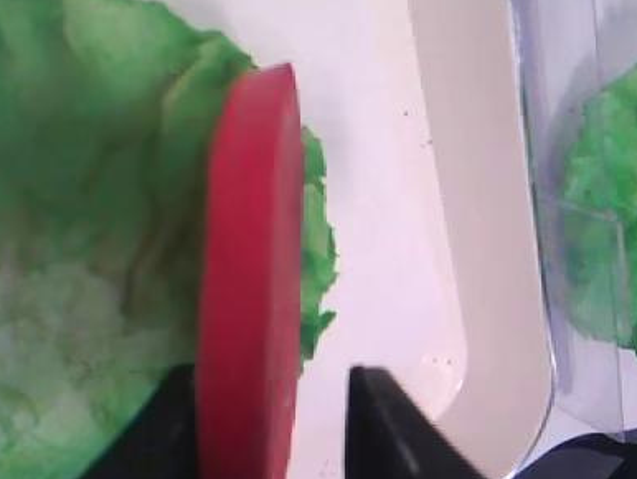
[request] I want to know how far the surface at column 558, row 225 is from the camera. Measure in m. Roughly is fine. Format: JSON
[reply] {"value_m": 0.23}
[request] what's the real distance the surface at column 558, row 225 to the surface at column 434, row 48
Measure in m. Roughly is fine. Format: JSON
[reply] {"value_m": 0.07}
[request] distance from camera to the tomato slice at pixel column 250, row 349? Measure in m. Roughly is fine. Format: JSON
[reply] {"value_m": 0.09}
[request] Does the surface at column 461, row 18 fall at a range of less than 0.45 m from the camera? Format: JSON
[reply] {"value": true}
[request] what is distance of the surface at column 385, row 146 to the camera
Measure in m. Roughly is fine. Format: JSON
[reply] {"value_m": 0.20}
